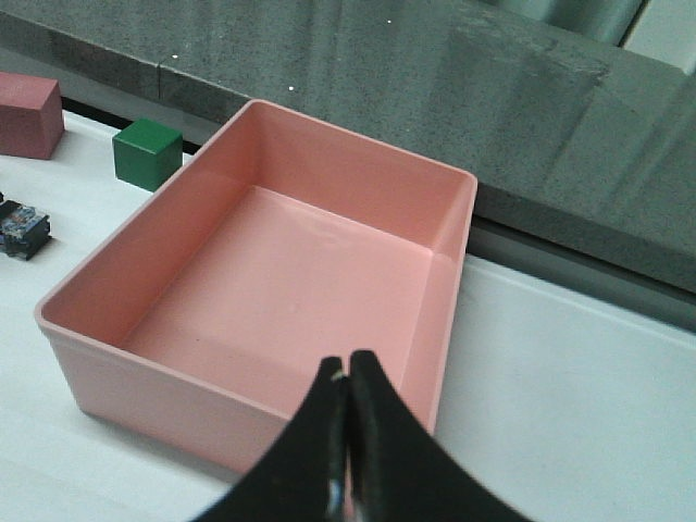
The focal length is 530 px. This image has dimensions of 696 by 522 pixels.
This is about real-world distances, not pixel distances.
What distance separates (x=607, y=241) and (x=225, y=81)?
0.422 metres

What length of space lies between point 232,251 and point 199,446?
20.2cm

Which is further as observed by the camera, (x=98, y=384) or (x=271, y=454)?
(x=98, y=384)

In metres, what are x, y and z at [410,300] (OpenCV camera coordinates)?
(0.064, 0.050, 0.515)

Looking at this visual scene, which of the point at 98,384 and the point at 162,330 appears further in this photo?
the point at 162,330

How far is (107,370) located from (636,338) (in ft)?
1.642

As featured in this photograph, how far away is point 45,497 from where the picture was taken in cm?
32.8

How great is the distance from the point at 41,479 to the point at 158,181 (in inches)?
11.76

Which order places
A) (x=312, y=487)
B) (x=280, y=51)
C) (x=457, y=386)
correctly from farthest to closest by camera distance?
(x=280, y=51)
(x=457, y=386)
(x=312, y=487)

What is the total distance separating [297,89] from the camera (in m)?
0.589

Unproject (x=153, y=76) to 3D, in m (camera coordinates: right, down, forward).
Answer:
(-0.199, -0.180, 0.564)

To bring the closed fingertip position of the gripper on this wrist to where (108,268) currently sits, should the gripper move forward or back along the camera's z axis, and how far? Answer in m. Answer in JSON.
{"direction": "forward", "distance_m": 0.245}

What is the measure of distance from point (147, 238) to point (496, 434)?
31.4 cm

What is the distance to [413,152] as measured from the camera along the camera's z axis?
0.526 m

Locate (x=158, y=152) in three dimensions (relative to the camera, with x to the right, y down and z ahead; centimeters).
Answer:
(-18.2, -9.4, 52.7)

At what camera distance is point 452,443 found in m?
0.419

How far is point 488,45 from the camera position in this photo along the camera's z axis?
0.837 meters

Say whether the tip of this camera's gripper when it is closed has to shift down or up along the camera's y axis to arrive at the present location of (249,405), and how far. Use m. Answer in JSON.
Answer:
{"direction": "down", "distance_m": 0.054}

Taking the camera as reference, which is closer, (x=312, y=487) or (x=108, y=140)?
(x=312, y=487)

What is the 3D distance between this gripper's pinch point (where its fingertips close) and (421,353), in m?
0.313

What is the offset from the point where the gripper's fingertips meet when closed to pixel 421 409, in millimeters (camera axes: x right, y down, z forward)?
(46, 71, 227)

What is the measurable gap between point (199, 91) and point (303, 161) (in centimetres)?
13.2

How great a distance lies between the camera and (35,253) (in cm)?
46.6

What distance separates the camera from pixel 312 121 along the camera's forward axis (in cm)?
52.6

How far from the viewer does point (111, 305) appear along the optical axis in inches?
14.95

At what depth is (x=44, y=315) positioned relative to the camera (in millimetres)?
311

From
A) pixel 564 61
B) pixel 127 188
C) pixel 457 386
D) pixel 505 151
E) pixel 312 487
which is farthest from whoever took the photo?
pixel 564 61
